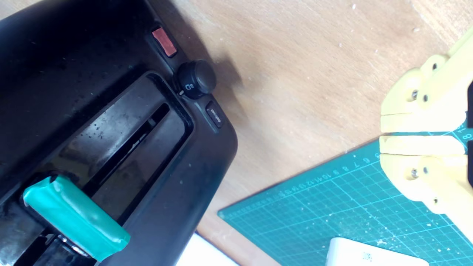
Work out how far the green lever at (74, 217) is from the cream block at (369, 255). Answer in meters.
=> ~0.403 meters
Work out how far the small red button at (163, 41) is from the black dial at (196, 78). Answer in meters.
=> ~0.047 meters
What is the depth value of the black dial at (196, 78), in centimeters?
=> ~25.8 centimeters
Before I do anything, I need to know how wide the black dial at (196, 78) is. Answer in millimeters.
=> ~38 millimeters
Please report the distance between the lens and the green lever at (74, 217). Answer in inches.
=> ~6.2 inches
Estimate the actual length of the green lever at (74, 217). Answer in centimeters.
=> ~6.3 centimeters
